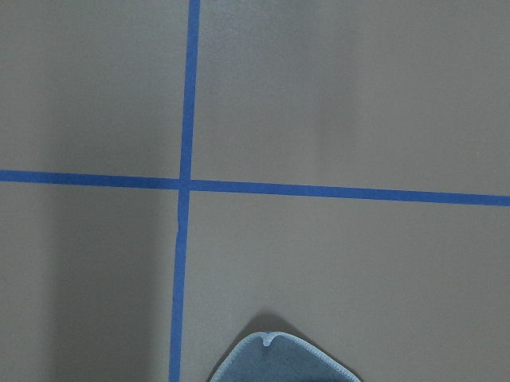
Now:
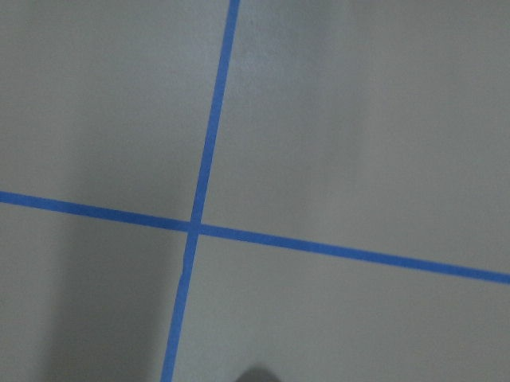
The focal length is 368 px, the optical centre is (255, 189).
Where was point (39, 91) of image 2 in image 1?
[2, 58]
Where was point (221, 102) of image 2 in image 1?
[196, 49]
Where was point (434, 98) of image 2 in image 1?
[422, 21]
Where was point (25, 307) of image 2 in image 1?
[27, 281]
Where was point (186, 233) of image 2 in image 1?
[176, 191]
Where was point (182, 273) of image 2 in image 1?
[179, 231]
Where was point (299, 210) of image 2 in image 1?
[289, 155]
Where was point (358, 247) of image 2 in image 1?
[353, 186]
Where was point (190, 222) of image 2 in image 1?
[180, 179]
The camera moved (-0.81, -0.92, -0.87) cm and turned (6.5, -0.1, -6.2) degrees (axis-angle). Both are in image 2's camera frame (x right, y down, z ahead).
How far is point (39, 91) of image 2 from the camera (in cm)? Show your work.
In image 1: (2, 58)
Lens distortion: small
Without the rotation = (2, 58) rotated by (-6.5, 0.1, 6.2) degrees = (25, 78)
Shift in x = 25 − 39 = -14 px
Pixels from centre = 25 − 255 = -230 px
Depth = (focal length × move right − pixels from centre × move ahead) ÷ shift = (368 × (-0.81) − (-230) × (-0.87)) ÷ (-14) = (-298.08 − 200.1) ÷ (-14) = -498.18 ÷ (-14) = 35.6 cm
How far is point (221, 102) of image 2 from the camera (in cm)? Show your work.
In image 1: (196, 49)
Lens distortion: small
Without the rotation = (196, 49) rotated by (-6.5, 0.1, 6.2) degrees = (211, 90)
Shift in y = 90 − 102 = -12 px
Pixels from centre = 90 − 189 = -99 px
Depth = (focal length × move down − pixels from centre × move ahead) ÷ shift = (368 × (-0.92) − (-99) × (-0.87)) ÷ (-12) = (-338.56 − 86.13) ÷ (-12) = -424.69 ÷ (-12) = 35.4 cm
